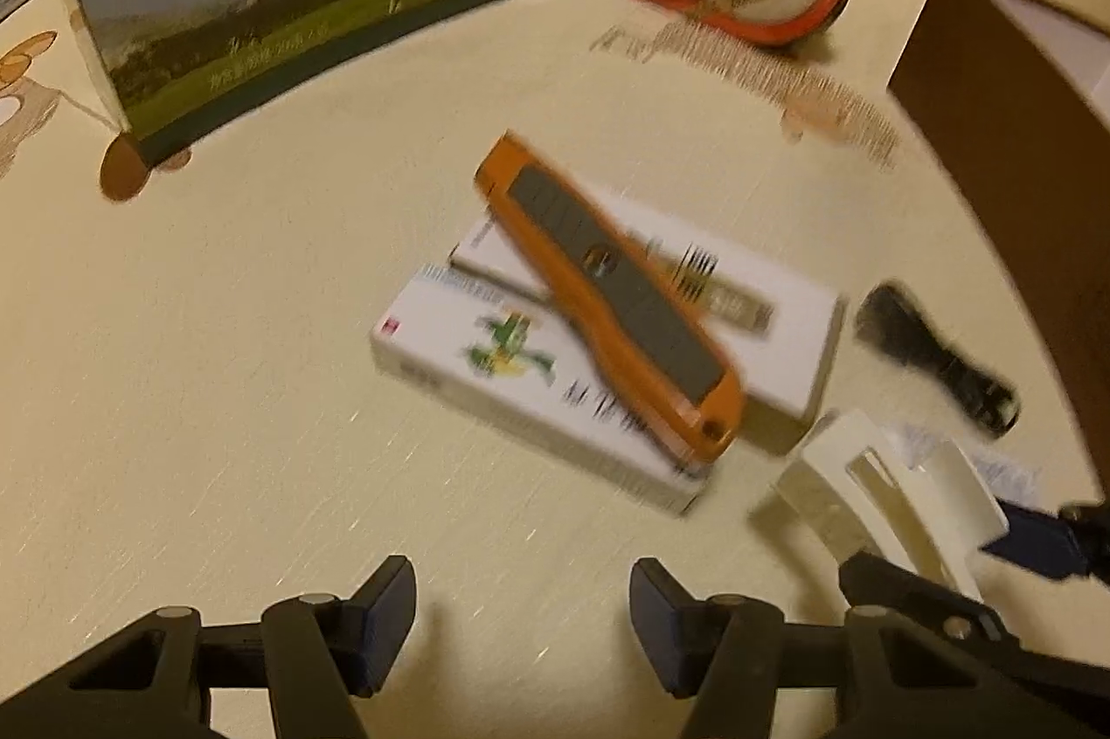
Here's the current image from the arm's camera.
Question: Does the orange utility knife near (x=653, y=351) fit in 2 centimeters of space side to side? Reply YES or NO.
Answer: NO

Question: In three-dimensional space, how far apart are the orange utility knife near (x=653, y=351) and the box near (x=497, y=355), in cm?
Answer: 5.6 centimeters

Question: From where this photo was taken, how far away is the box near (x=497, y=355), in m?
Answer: 0.225 meters

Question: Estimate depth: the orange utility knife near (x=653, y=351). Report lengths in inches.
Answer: 7.8 inches

